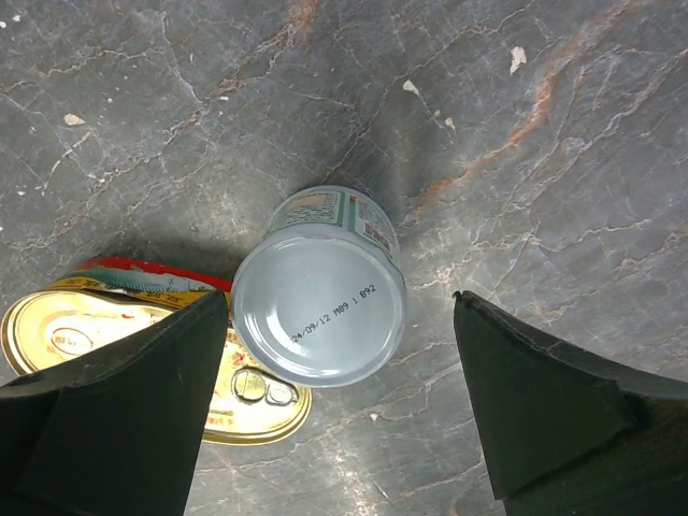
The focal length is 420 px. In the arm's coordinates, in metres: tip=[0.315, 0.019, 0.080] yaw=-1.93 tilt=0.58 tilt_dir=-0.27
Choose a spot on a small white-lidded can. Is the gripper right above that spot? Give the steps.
Small white-lidded can: pixel (318, 292)
Where the gripper would land: (339, 304)
Offset right in the image: about -0.007 m
Offset up in the image: about 0.005 m
Image right, in the arm's axes = (cos(yaw), sin(yaw)) = (cos(-1.93), sin(-1.93)) = (-0.352, -0.936)
Image up, in the arm's axes = (-sin(yaw), cos(yaw)) = (0.936, -0.352)
Move = offset right * image right + offset up * image up = -0.007 * (-0.352, -0.936) + 0.005 * (0.936, -0.352) = (0.007, 0.005) m
Goal = tip + move = (0.315, 0.019) + (0.007, 0.005) = (0.322, 0.024) m
Distance to move = sqrt(0.007^2 + 0.005^2) = 0.009 m
Lined up (within 0.02 m)? 0.009 < 0.02, so yes
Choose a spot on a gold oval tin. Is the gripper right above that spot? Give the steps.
Gold oval tin: pixel (58, 323)
Where the gripper would land: (339, 304)
Offset right in the image: about -0.132 m
Offset up in the image: about -0.025 m
Image right, in the arm's axes = (cos(yaw), sin(yaw)) = (cos(-1.93), sin(-1.93)) = (-0.352, -0.936)
Image up, in the arm's axes = (-sin(yaw), cos(yaw)) = (0.936, -0.352)
Move = offset right * image right + offset up * image up = -0.132 * (-0.352, -0.936) + (-0.025) * (0.936, -0.352) = (0.023, 0.132) m
Goal = tip + move = (0.315, 0.019) + (0.023, 0.132) = (0.338, 0.151) m
Distance to move = sqrt(0.023^2 + 0.132^2) = 0.134 m
Lined up (within 0.02 m)? 0.134 >= 0.02, so no
